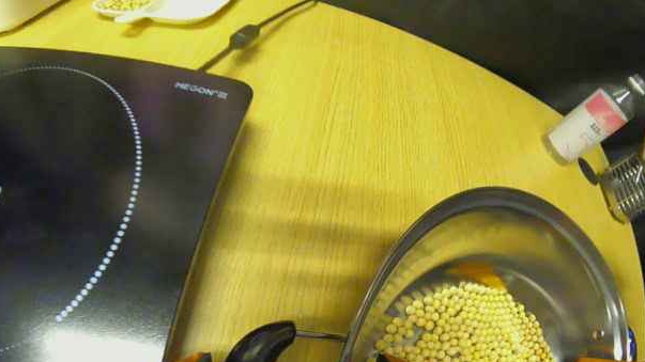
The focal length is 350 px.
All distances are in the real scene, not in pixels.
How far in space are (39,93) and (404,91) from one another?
31.9cm

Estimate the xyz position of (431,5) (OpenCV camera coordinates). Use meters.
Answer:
(0.150, -0.275, 0.392)

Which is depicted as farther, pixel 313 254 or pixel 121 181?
pixel 313 254

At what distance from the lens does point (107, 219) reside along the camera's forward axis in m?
0.128

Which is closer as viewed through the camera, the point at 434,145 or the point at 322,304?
the point at 322,304

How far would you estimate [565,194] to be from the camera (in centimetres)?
35.1

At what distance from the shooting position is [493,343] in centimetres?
18.5

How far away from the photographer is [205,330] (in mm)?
152

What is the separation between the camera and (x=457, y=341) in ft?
0.592

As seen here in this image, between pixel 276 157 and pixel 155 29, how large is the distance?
0.705ft

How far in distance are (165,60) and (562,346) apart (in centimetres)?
42.5

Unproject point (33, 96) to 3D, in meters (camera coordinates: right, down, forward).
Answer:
(-0.172, -0.067, 0.147)

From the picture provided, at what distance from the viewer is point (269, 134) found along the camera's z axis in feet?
0.801

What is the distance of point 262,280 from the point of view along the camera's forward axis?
18.0cm

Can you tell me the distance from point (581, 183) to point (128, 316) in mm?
537

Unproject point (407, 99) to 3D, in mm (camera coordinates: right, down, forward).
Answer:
(85, -94, 329)

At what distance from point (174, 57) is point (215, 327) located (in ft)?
0.827

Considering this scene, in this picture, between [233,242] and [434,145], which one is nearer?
[233,242]

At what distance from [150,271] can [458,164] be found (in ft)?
0.880

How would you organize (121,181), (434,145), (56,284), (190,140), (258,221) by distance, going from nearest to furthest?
(56,284), (121,181), (190,140), (258,221), (434,145)

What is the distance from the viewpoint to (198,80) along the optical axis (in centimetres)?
19.3

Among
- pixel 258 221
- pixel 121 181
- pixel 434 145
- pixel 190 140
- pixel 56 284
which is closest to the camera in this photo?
pixel 56 284

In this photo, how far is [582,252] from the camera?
0.191 m
